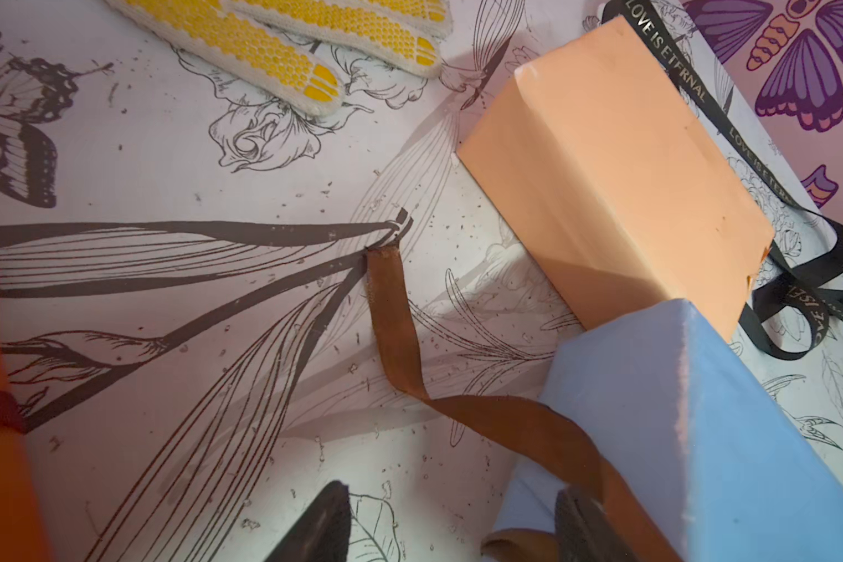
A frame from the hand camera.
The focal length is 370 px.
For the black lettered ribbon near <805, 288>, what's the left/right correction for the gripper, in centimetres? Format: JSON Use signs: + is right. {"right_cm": 30.6}
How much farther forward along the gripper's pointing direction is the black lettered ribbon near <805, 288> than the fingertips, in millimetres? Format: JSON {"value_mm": 230}
